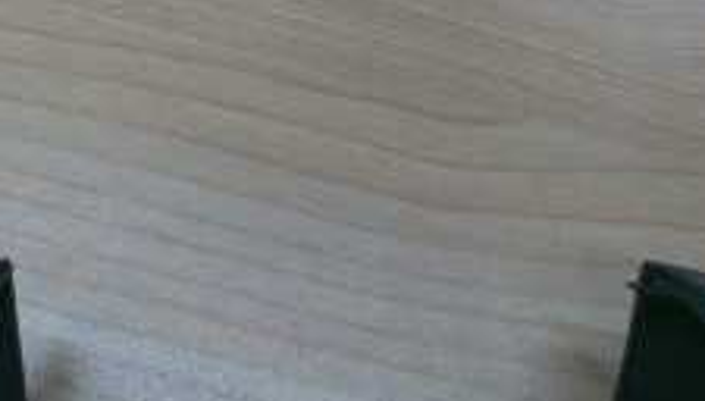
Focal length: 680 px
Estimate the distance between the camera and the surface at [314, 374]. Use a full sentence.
The surface at [314, 374] lies at roughly 10.3 cm from the camera.

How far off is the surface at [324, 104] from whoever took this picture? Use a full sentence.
The photo places the surface at [324, 104] at a depth of 13.0 cm.

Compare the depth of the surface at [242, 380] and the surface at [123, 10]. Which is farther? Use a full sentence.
Out of the surface at [242, 380] and the surface at [123, 10], the one further from the camera is the surface at [123, 10].

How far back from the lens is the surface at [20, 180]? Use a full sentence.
Along the camera's viewing axis, the surface at [20, 180] is 11.4 cm out.

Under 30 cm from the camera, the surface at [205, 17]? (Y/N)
Y

